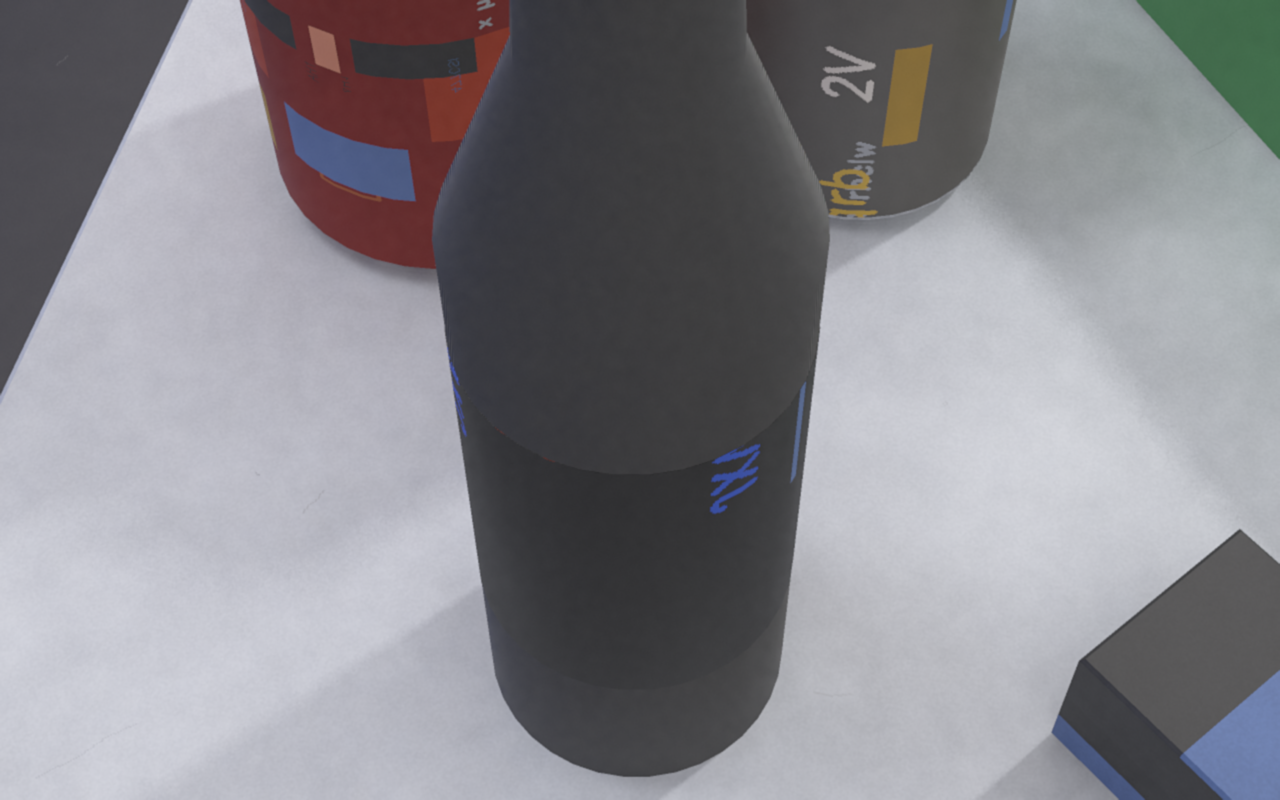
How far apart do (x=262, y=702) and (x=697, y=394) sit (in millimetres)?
160

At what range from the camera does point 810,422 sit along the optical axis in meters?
0.46

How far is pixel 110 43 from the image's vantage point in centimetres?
134.9

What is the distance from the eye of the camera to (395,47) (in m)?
0.41

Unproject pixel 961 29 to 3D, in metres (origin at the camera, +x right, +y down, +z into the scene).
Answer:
(0.068, -0.078, 0.435)

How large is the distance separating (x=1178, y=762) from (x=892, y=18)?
0.16 metres

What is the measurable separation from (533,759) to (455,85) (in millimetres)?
138

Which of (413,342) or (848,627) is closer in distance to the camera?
(848,627)

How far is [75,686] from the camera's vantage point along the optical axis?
1.380 feet

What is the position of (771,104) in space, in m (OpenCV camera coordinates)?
(0.018, -0.041, 0.286)

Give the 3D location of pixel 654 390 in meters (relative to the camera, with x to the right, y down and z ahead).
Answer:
(0.002, -0.001, 0.294)

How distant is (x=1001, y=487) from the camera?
1.463ft

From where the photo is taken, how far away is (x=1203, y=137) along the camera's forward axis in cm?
50.0

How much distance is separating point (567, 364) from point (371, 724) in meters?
0.15

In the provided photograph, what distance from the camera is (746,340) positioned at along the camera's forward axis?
29.5 centimetres

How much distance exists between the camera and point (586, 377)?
0.29 meters

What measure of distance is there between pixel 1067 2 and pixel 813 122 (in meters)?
0.11

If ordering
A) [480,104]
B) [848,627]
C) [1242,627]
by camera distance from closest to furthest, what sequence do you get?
[480,104] < [1242,627] < [848,627]

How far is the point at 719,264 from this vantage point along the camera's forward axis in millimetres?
285

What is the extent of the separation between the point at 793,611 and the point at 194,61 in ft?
0.69

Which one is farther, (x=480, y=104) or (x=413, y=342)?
(x=413, y=342)

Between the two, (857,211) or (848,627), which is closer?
(848,627)

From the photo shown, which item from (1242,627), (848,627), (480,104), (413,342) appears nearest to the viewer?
(480,104)
